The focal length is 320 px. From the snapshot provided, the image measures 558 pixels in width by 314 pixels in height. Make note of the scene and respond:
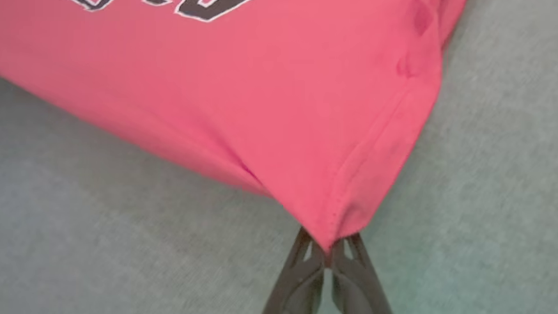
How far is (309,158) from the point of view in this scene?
152 millimetres

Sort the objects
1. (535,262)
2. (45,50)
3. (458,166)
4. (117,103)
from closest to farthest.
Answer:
1. (535,262)
2. (458,166)
3. (117,103)
4. (45,50)

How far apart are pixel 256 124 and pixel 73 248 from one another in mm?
158

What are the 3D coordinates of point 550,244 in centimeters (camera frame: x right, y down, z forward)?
(13.6, 4.3, 13.5)

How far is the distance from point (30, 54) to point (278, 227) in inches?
8.04

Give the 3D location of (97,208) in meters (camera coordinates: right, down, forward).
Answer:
(-0.122, 0.036, 0.229)

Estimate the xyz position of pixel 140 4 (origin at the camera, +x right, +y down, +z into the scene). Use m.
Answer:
(-0.099, -0.110, 0.256)

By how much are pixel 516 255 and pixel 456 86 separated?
105mm

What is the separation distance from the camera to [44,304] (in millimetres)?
219

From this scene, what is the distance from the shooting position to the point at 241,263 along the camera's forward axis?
0.591ft

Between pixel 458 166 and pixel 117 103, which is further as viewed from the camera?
pixel 117 103

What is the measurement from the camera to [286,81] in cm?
18.5

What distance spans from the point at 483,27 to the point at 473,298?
0.176m

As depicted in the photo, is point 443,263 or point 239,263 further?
point 239,263

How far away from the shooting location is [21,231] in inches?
9.71

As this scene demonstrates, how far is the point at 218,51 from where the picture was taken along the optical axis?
21.0 centimetres

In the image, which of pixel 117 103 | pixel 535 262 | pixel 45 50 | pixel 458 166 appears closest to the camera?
pixel 535 262

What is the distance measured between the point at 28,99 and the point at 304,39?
0.248 m

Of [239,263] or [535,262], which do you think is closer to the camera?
[535,262]

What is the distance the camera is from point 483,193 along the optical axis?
0.155 meters

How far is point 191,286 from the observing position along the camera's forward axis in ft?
0.608

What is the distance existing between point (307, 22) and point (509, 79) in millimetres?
130

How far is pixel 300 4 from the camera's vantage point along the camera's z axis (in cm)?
21.9
